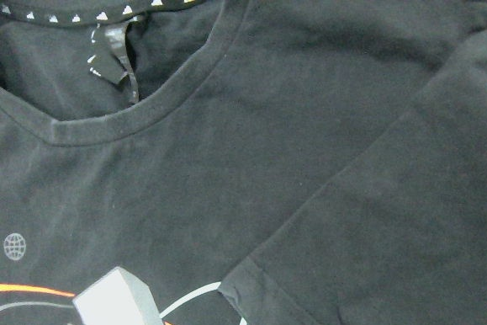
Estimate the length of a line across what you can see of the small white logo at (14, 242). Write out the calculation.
Real span ≈ 1.7 cm
Edges: (14, 233), (14, 260)
Span in the image = 260 - 233 = 27 px
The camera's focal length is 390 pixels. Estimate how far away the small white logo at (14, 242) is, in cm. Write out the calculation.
Distance = focal length · real span / span in the image = 390 · 1.7 / 27 = 24.6 cm
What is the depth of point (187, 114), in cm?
22.7
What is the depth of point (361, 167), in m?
0.202
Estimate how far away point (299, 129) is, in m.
0.213
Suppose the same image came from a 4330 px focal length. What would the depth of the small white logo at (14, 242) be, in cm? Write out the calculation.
Distance = focal length · real span / span in the image = 4330 · 1.7 / 27 = 272.6 cm
